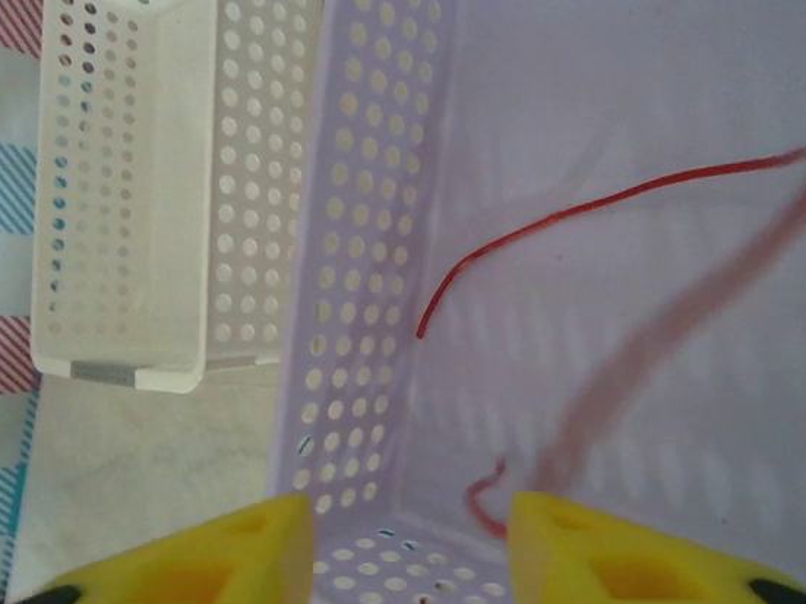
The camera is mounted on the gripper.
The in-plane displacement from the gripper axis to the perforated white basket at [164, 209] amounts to 0.187 metres to the left and 0.057 metres down.
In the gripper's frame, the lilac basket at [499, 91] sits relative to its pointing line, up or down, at 0.044 metres up.
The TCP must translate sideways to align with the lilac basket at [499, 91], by 0.044 metres to the right.
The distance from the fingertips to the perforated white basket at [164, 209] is 0.415 metres.
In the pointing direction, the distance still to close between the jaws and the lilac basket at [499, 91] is 0.219 metres.
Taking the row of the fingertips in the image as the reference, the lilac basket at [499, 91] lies above it.
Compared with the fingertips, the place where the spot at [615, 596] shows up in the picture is lower.
